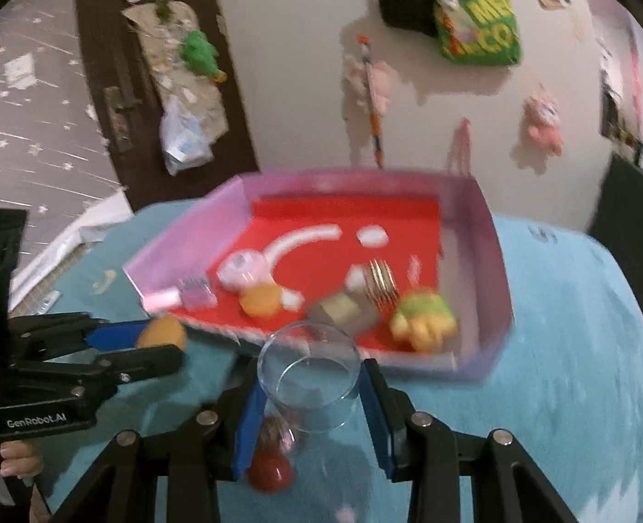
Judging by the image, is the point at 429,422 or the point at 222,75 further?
the point at 222,75

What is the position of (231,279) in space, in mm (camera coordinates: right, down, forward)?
(-86, 16, 261)

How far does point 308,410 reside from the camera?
85 millimetres

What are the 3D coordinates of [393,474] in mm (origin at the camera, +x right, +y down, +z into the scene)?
(20, 55, 57)

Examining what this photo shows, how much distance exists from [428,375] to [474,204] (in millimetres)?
196

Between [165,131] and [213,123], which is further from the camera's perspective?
[213,123]

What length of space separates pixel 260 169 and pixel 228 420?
1.581 m

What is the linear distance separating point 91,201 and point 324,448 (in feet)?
2.871

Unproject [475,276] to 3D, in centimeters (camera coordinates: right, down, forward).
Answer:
(14.5, 1.1, 23.8)

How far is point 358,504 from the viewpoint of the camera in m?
0.110

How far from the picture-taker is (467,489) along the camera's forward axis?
4.03 inches

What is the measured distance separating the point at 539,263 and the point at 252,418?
0.314 meters

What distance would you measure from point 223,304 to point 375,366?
196mm

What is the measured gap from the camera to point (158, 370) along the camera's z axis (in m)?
0.116

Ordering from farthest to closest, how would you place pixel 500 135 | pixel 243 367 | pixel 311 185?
pixel 500 135 > pixel 311 185 > pixel 243 367

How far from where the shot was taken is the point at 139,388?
0.191m

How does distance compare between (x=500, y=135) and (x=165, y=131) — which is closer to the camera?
(x=165, y=131)

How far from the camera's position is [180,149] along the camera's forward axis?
872 millimetres

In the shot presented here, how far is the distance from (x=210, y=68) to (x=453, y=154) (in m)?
1.099

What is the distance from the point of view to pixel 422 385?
166 millimetres

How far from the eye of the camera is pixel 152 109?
0.802 m

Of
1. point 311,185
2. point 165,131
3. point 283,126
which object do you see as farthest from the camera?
point 283,126

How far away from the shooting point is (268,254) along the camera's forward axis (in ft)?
1.063
